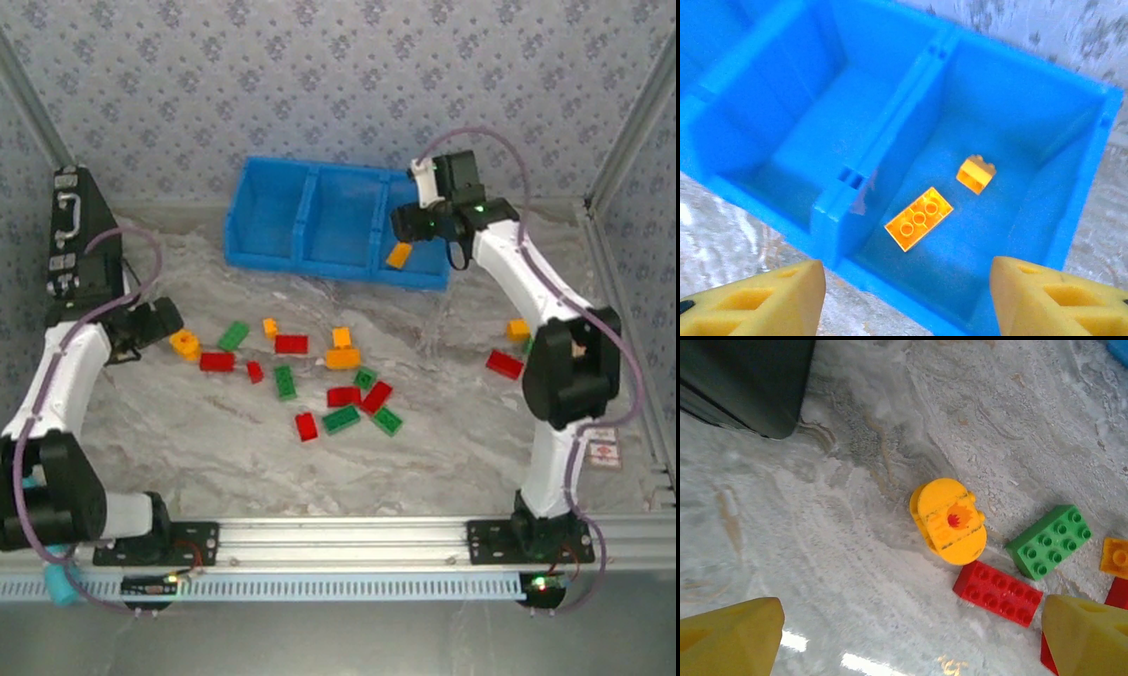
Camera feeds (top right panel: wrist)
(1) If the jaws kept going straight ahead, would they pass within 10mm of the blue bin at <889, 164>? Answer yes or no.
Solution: no
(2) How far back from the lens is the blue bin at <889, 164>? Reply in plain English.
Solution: The estimated depth of the blue bin at <889, 164> from the camera is 232mm.
